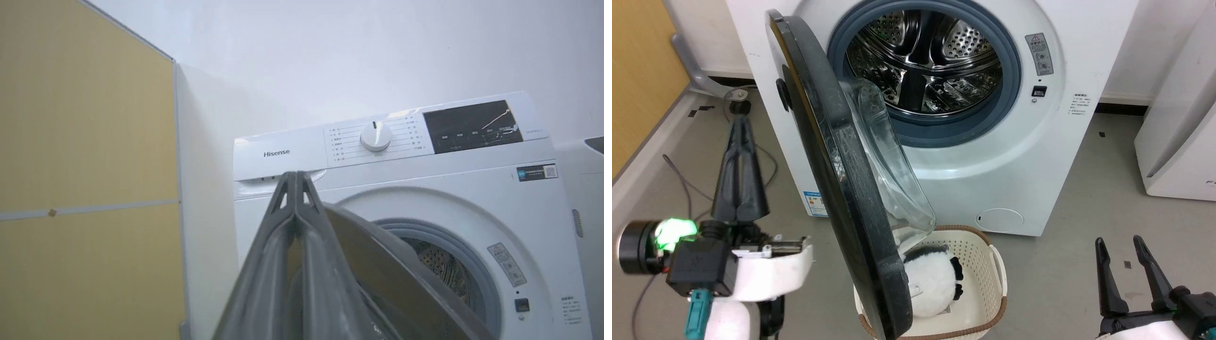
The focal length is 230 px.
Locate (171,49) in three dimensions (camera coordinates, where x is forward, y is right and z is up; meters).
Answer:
(1.052, -0.590, 0.526)

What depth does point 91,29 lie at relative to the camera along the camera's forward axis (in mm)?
697

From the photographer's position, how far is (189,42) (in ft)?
3.395

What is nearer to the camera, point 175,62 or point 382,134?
point 382,134

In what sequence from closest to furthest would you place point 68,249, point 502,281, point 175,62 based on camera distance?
point 502,281, point 68,249, point 175,62

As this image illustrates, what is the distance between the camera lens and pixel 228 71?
3.253 feet

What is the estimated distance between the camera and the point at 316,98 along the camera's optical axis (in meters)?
0.907

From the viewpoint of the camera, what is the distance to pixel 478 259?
385mm

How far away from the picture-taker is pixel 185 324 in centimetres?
96.4

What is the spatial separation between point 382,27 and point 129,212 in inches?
45.17

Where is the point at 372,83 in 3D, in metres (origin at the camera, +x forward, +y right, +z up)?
(0.865, 0.279, 0.300)

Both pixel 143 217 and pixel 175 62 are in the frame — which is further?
pixel 175 62

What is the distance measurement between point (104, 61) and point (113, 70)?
3.5 cm

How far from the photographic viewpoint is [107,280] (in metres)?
0.695

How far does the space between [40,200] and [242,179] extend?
535 millimetres

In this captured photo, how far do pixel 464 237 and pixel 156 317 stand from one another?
1.048 metres

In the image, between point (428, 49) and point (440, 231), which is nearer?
point (440, 231)

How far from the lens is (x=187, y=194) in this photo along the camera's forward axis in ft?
3.382

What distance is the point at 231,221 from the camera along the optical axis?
983 mm

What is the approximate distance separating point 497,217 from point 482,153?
0.112 meters

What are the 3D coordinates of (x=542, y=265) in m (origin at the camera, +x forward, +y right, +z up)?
(0.351, 0.401, -0.167)

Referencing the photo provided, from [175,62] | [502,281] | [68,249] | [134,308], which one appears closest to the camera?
[502,281]

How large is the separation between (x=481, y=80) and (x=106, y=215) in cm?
135.3
